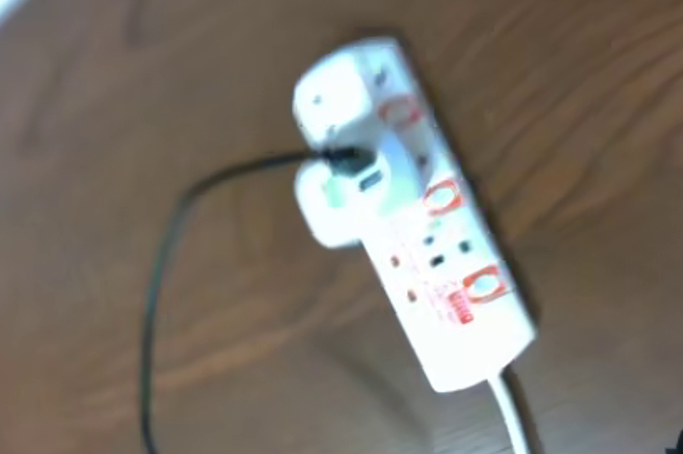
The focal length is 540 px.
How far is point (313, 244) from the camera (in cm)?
36.0
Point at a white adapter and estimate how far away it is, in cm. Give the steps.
Pixel: (398, 207)
Endpoints: (316, 63), (479, 381)
Size in the image = √((479 - 316)² + (381 - 63)²) = 357 px
Real size ≈ 20.6 cm
Depth = focal length · real size / size in the image = 540 · 20.6 / 357 = 31.2 cm
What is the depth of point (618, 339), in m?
0.301
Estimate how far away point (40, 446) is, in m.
0.469
